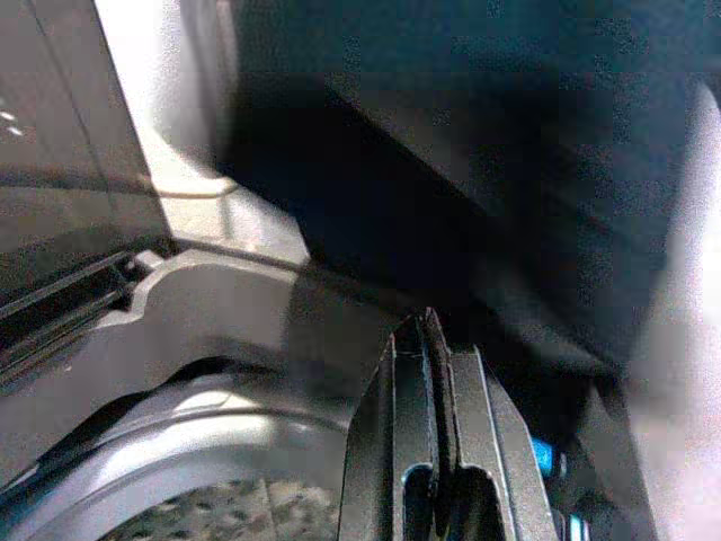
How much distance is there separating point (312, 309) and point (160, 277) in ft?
0.403

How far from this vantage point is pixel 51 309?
0.317m

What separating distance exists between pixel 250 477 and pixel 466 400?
1.355 ft

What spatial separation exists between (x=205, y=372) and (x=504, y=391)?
0.380m

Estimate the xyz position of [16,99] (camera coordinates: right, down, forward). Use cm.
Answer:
(-22.0, -10.8, 28.9)

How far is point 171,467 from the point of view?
40.1 centimetres

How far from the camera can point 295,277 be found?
36.7 cm

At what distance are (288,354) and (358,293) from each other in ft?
0.272

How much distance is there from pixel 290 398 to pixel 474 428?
36.1 cm

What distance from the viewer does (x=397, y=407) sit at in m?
0.077

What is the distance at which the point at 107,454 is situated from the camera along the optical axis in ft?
1.223

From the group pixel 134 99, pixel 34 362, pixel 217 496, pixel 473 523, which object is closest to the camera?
pixel 473 523

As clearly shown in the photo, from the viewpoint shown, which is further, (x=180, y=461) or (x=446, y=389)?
(x=180, y=461)

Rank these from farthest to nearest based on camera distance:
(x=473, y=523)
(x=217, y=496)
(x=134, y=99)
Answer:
(x=217, y=496), (x=134, y=99), (x=473, y=523)

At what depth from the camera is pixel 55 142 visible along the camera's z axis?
313mm

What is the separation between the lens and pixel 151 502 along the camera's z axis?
412 mm

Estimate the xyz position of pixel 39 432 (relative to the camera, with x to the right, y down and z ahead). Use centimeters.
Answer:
(-22.0, 11.1, 30.9)

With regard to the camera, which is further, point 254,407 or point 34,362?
point 254,407

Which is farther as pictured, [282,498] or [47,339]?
[282,498]

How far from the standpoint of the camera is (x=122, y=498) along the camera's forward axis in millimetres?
389

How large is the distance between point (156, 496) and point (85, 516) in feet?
0.187

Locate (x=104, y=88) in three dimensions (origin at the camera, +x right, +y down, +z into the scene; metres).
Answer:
(-0.192, -0.134, 0.338)

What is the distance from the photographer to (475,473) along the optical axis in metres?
0.066
